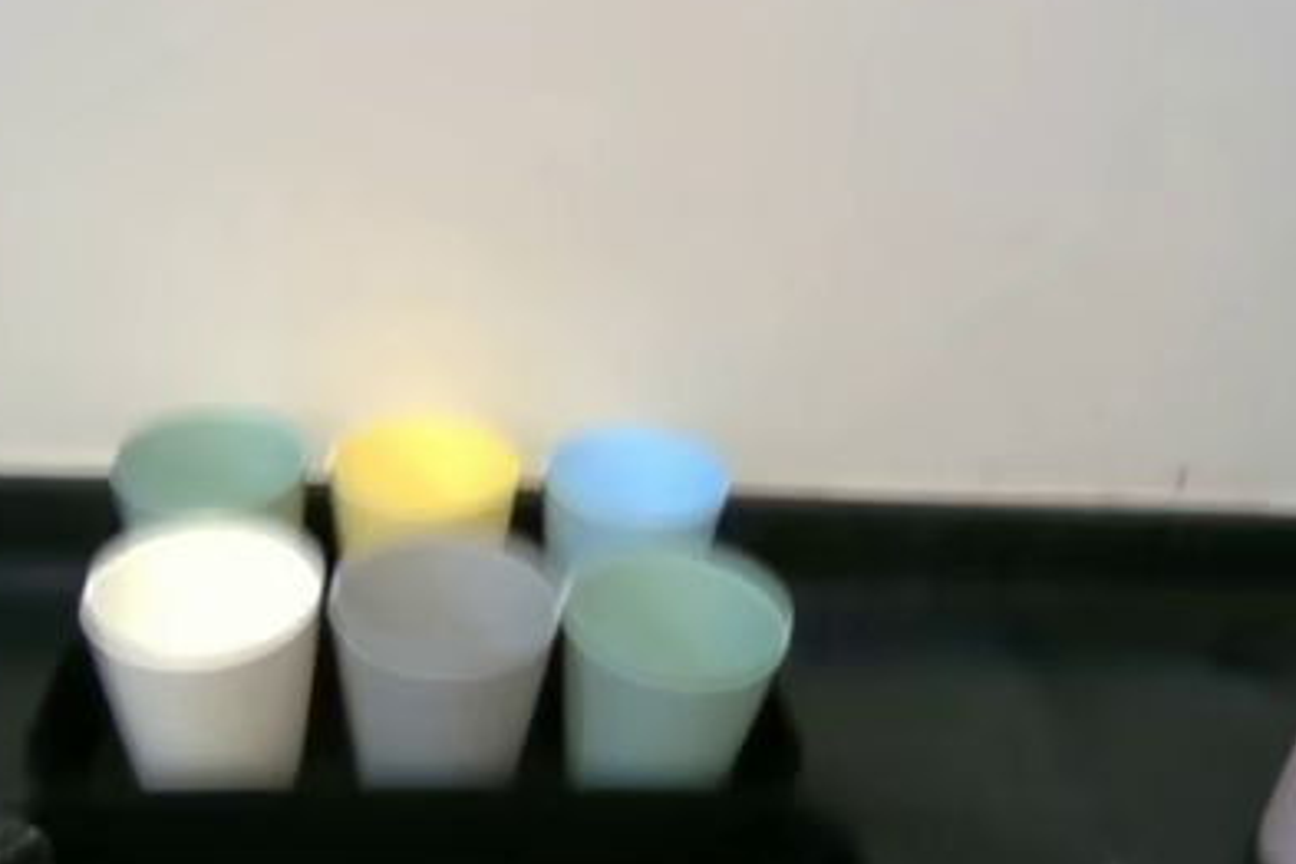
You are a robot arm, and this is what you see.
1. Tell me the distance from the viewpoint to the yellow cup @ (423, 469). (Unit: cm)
It's 44.2 cm away.
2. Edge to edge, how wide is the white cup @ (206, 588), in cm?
Approximately 6.5 cm.
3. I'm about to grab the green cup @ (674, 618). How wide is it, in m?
The green cup @ (674, 618): about 0.064 m.
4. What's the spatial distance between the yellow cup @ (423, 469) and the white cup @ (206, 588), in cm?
Roughly 11.4 cm in a straight line.
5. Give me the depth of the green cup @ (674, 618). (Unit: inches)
Around 14.9 in.
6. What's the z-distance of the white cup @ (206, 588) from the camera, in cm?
36.4 cm, roughly.
